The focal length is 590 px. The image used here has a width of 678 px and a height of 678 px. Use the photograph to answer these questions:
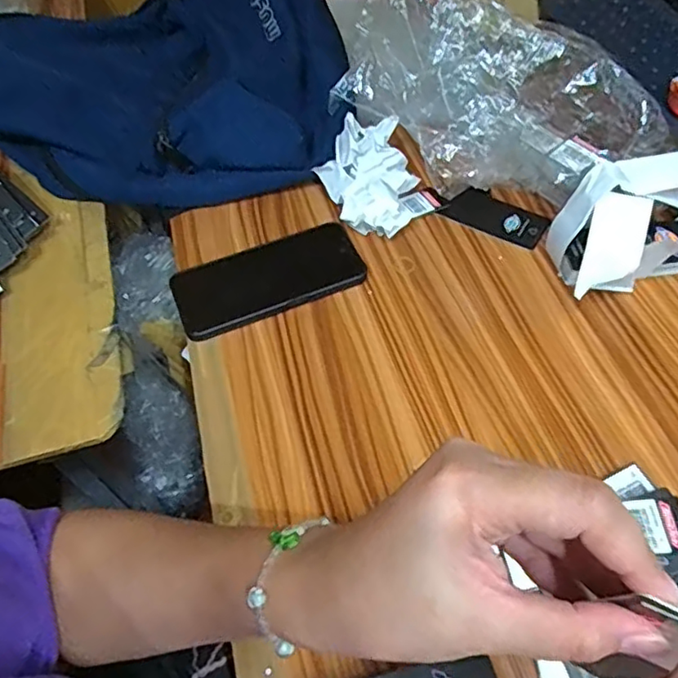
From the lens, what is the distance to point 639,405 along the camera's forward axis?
464 millimetres

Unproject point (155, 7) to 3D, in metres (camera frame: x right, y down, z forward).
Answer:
(-0.241, -0.435, 0.761)

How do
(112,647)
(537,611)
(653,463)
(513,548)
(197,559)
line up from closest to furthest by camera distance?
1. (537,611)
2. (513,548)
3. (197,559)
4. (112,647)
5. (653,463)

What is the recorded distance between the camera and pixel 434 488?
19.1 cm

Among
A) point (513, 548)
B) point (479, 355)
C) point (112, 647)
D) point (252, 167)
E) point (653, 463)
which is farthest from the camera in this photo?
point (252, 167)

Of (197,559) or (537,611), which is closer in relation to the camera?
(537,611)

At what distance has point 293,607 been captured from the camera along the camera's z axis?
0.23m

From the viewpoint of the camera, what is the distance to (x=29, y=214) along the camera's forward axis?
0.58m

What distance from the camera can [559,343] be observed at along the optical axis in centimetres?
49.8

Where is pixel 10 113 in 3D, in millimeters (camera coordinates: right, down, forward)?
(-355, -244, 633)

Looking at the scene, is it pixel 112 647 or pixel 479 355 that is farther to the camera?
pixel 479 355

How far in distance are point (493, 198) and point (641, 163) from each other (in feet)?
0.50

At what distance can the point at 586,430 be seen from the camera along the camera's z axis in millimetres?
454

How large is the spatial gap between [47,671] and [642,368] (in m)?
0.45

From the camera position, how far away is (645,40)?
1.856ft

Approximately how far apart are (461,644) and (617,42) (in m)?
0.59

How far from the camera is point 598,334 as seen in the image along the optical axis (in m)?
0.50

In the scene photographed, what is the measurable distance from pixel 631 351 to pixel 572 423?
90 millimetres

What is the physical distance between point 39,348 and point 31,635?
0.29 metres

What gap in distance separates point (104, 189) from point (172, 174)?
0.267ft

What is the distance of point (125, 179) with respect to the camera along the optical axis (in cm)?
60.4

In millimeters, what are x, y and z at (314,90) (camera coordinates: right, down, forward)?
(-27, -283, 662)

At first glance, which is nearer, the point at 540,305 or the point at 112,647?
the point at 112,647
